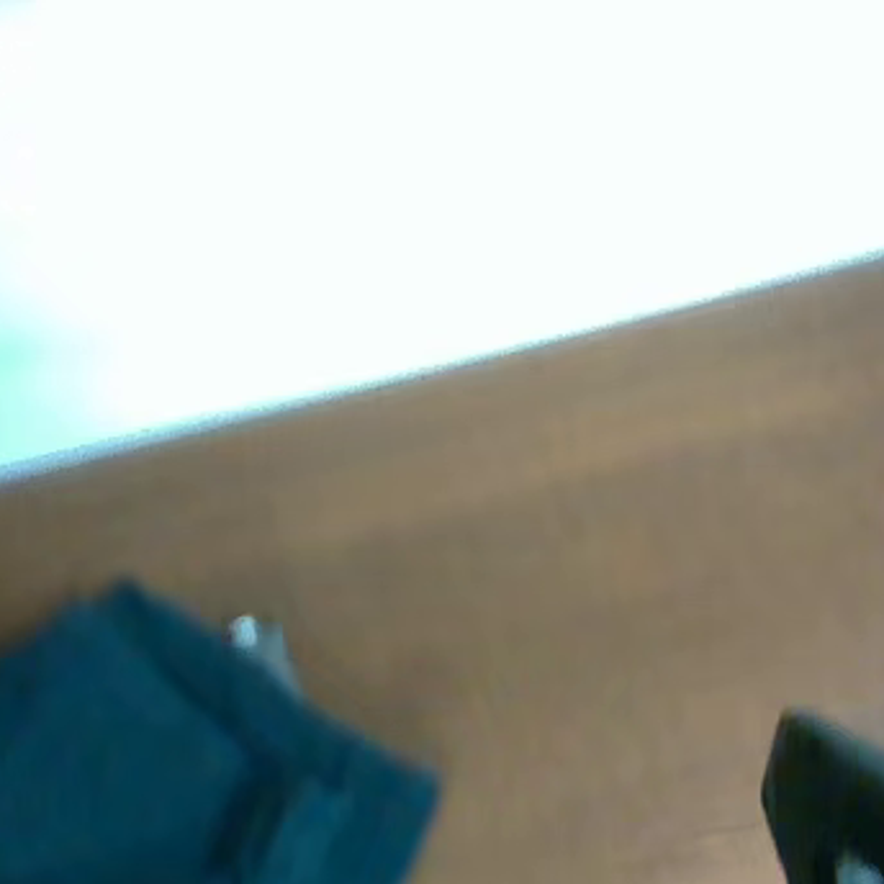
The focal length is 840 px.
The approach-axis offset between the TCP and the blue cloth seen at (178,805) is 24 centimetres.
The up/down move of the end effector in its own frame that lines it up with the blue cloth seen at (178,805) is 27 centimetres down.
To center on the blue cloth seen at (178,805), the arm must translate left.
